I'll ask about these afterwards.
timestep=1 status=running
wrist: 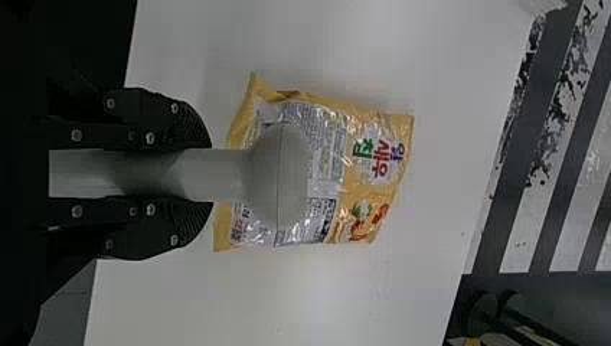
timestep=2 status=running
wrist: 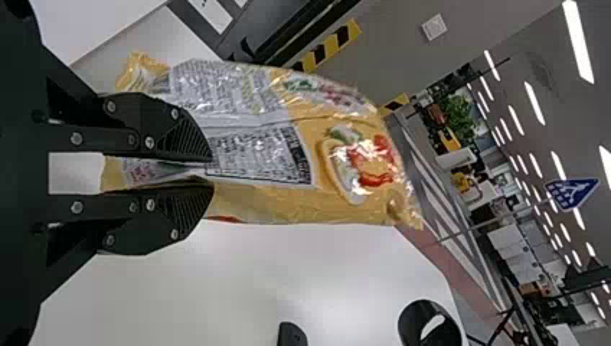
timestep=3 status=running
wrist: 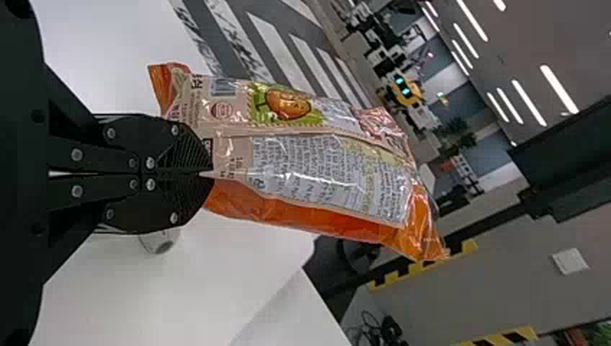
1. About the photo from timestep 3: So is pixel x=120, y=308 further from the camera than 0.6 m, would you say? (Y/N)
N
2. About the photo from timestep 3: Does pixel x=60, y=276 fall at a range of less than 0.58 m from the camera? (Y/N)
Y
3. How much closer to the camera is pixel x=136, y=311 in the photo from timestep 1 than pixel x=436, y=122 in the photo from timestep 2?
7.339 m
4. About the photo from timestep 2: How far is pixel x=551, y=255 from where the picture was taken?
approx. 8.861 m
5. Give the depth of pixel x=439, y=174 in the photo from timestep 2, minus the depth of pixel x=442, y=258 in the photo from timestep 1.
7.220 m
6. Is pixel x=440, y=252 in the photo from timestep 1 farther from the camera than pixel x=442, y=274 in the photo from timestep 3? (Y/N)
N
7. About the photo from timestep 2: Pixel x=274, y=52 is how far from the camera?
approx. 2.115 m
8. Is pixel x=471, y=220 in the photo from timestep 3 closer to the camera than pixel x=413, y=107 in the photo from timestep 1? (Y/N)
N
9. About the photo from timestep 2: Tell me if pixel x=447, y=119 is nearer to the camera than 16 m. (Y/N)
Y
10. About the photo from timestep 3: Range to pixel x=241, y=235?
approx. 0.442 m
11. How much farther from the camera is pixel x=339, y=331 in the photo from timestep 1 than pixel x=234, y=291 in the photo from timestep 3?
0.091 m
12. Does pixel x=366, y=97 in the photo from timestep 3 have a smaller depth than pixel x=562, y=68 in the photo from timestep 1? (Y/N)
N
